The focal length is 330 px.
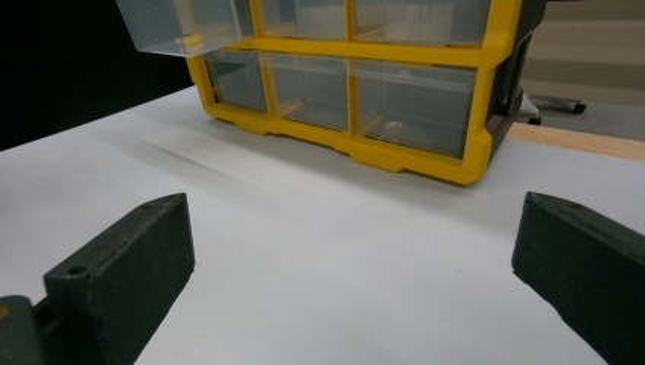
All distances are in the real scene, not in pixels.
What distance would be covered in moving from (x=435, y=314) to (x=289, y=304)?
9.1cm

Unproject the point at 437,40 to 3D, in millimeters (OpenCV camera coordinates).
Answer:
(92, -113, 261)

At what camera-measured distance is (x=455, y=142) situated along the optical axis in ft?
0.97

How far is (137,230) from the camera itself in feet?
0.24

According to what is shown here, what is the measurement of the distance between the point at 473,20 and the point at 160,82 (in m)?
1.39

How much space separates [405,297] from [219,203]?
0.636 ft

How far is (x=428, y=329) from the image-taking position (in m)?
0.19

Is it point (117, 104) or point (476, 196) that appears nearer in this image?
point (476, 196)

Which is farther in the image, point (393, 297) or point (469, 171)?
point (469, 171)

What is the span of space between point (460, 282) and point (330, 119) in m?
0.22

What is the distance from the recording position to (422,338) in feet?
0.61

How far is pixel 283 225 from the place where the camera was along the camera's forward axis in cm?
28.1

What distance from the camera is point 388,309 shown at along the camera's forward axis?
204 millimetres

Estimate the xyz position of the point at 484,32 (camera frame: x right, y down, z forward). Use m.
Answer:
(0.118, -0.109, 0.239)

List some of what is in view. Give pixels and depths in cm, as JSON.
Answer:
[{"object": "organizer", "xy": [365, 145], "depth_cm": 34.0}]

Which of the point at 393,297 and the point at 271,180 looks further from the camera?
the point at 271,180

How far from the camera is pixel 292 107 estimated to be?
0.40m

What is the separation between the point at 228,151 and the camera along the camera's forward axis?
408mm
